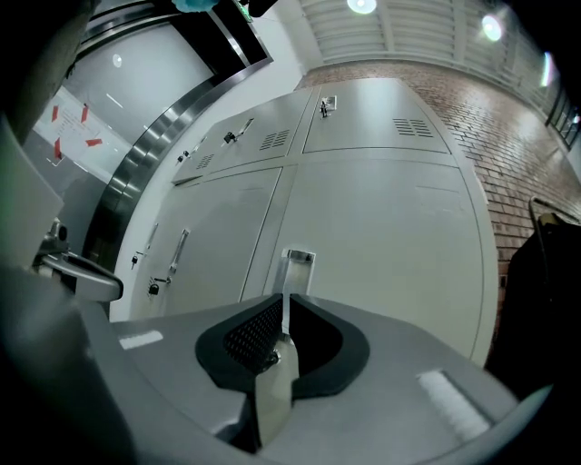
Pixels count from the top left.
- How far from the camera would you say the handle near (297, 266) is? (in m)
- 0.155 metres
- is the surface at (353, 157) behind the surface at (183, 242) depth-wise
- no
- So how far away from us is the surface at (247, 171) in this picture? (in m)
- 0.281 metres
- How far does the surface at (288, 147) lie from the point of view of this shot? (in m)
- 0.258 metres
